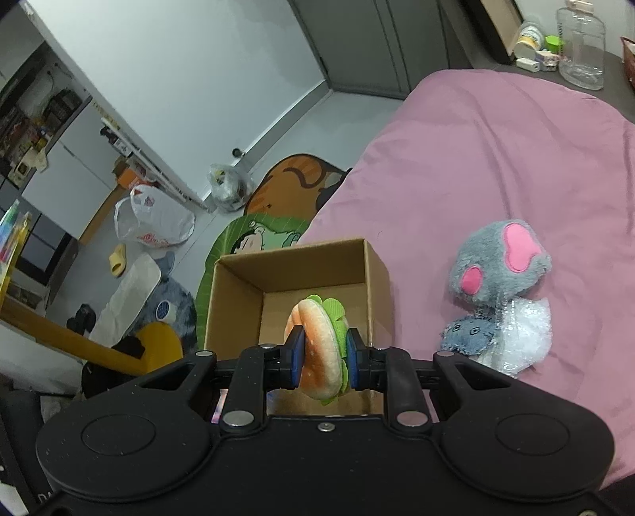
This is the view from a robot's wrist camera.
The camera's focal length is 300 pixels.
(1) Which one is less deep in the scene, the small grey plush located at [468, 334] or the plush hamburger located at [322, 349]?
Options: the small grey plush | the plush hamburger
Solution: the plush hamburger
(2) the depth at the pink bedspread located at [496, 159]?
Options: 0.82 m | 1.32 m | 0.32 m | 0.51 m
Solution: 0.32 m
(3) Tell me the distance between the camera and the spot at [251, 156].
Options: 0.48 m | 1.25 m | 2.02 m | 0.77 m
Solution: 1.25 m
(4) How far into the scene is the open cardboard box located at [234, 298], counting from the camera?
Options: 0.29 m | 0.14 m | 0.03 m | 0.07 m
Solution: 0.29 m
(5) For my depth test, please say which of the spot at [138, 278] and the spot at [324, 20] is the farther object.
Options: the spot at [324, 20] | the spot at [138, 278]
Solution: the spot at [138, 278]
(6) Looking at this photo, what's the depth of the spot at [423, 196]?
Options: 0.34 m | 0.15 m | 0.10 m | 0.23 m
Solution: 0.34 m
